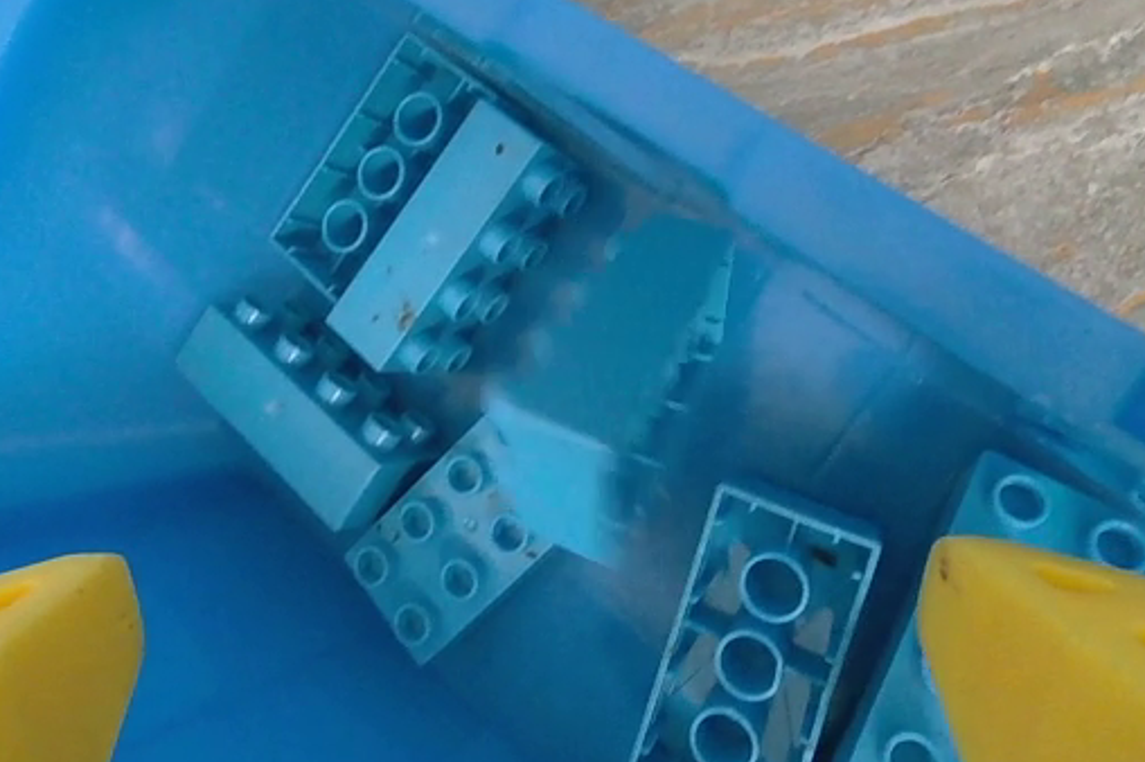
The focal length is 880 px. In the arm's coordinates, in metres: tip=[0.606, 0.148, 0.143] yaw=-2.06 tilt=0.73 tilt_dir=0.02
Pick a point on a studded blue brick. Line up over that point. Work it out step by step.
Studded blue brick: at (778, 582)
Going straight down, the gripper lands at: (712, 506)
Offset right in the picture ≈ 0.012 m
Offset up in the picture ≈ -0.015 m
Picture right, in the arm's axes = (cos(yaw), sin(yaw)) = (cos(-2.06), sin(-2.06)) = (-0.470, -0.883)
Picture up, in the arm's axes = (-sin(yaw), cos(yaw)) = (0.883, -0.470)
Move = offset right × picture right + offset up × picture up = 0.012 × (-0.470, -0.883) + (-0.015) × (0.883, -0.470) = (-0.019, -0.004) m
New position = tip + move = (0.606, 0.148) + (-0.019, -0.004) = (0.587, 0.144) m
Distance to move = √((-0.019)² + (-0.004)²) = 0.019 m
Already lined up (within 0.02 m)? 0.019 < 0.02, so yes
